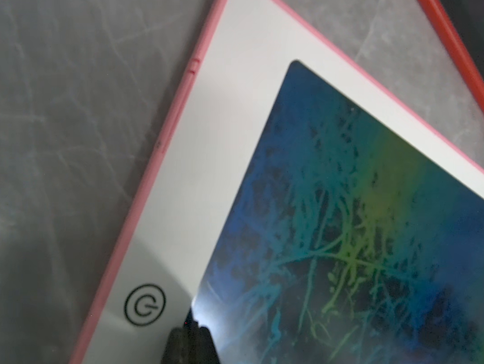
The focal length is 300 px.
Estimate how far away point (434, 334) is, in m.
0.145
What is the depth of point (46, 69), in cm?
7.7
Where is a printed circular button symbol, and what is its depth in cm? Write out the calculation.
Location: (145, 301)
Endpoints: (124, 315), (164, 295)
Size in the image = sqrt((164 - 124)^2 + (315 - 295)^2) = 45 px
Actual size: about 1.2 cm
Distance from the camera = focal length * actual size / size in the image = 300 * 1.2 / 45 = 8.0 cm
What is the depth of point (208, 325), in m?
0.098
